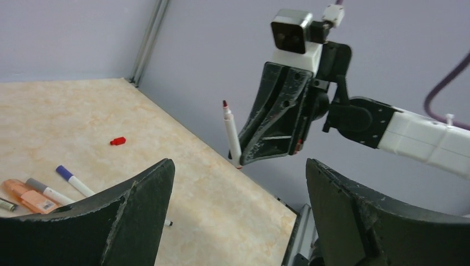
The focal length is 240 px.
**What's the fingertip-to-target distance if the target is the white marker at (234, 142)?**
7.3 cm

**How far past the fingertips, in the pointing direction, is the blue-capped marker at (67, 175)?**
12.4 cm

**Tell me which way, left or right, the TCP should go for the blue-capped marker at (67, 175).**
Left

